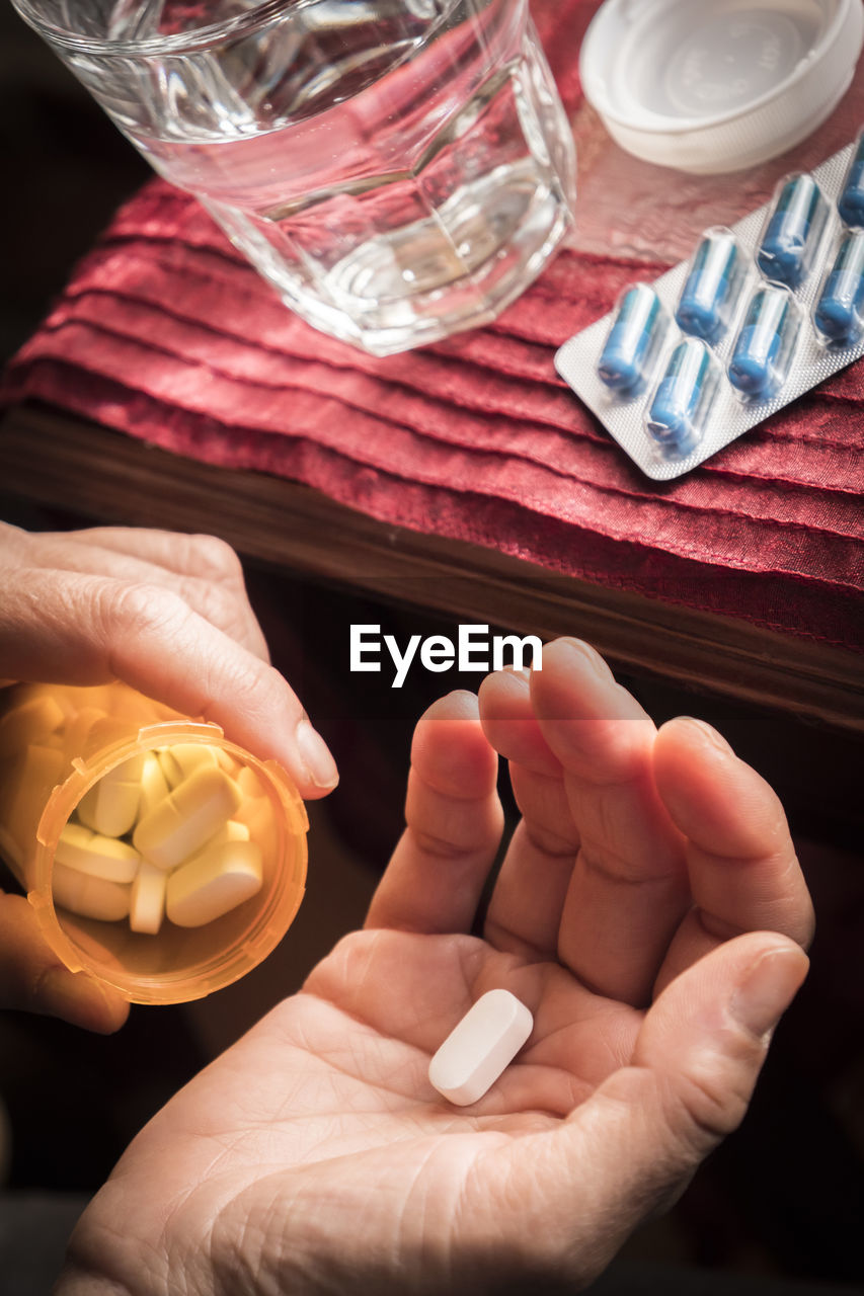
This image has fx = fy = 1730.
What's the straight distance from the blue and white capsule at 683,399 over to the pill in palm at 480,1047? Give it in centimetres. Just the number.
11.0
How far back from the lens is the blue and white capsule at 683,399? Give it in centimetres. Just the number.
28.5
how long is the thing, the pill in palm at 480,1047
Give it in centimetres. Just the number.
1.8
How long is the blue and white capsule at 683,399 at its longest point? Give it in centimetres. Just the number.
2.1
